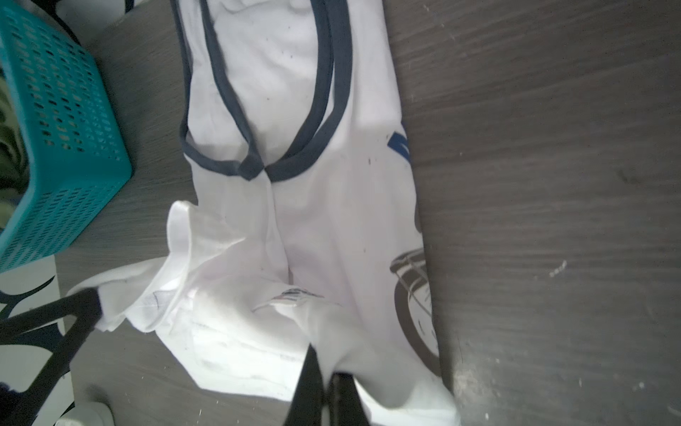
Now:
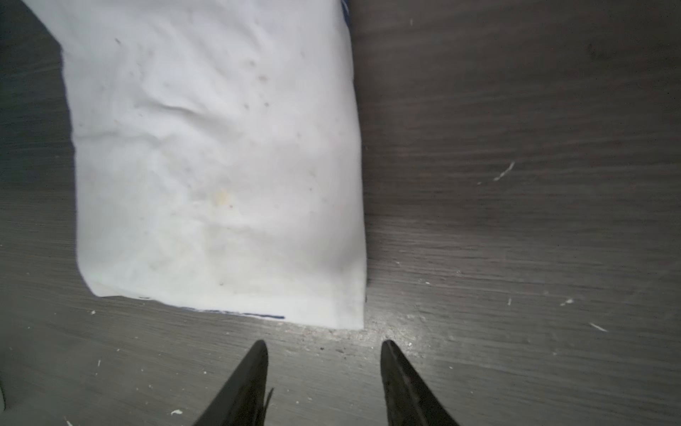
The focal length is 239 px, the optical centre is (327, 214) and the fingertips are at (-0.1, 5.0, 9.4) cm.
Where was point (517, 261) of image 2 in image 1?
[580, 345]
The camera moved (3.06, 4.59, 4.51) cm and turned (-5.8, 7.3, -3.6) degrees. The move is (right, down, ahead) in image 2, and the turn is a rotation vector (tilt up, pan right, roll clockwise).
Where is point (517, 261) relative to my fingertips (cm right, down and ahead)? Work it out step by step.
Match in image 1: (580, 345)
Lens distortion: small, but non-square pixels can throw off triangulation
Depth: about 13.1 cm
Right of the camera: about 10.5 cm
Down from the camera: about 2.4 cm
Offset = (right, down, depth) - fingertips = (10.5, 2.4, 13.1) - (-0.1, 5.0, 9.4) = (10.6, -2.6, 3.7) cm
If I closed now, would that point be between the fingertips? no
